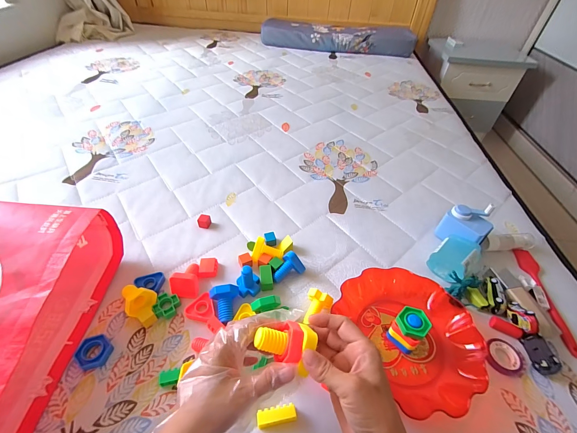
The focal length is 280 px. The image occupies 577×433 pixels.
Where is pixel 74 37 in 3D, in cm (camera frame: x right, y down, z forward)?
(-92.1, -76.7, 119.9)

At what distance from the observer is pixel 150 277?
1.544 feet

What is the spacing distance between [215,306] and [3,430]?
27.0cm

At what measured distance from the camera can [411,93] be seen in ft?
3.417

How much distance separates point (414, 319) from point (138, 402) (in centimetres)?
38.3

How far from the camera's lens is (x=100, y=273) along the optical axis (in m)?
0.474

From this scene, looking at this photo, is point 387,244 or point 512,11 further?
point 512,11

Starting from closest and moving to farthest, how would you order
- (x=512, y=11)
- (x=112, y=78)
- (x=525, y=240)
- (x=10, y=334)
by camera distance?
(x=10, y=334)
(x=525, y=240)
(x=112, y=78)
(x=512, y=11)

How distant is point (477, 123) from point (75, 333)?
1.771 metres

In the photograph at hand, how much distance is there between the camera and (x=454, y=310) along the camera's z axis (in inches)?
17.33

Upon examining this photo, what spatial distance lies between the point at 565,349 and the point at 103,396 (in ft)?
2.180

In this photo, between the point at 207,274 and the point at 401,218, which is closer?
the point at 207,274

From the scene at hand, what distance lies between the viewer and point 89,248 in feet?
1.589

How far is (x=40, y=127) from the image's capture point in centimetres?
75.5

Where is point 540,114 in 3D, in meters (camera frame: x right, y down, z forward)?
(1.225, -0.498, 1.360)

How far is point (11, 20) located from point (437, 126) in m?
1.539

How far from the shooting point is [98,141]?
2.432 feet

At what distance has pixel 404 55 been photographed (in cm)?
126.7

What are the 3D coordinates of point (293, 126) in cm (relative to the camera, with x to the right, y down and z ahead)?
(1.4, -27.6, 85.4)

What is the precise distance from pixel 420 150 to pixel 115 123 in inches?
34.32

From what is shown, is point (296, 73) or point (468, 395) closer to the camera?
point (468, 395)

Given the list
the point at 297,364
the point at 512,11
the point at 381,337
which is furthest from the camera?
the point at 512,11

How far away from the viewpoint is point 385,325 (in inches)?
17.30
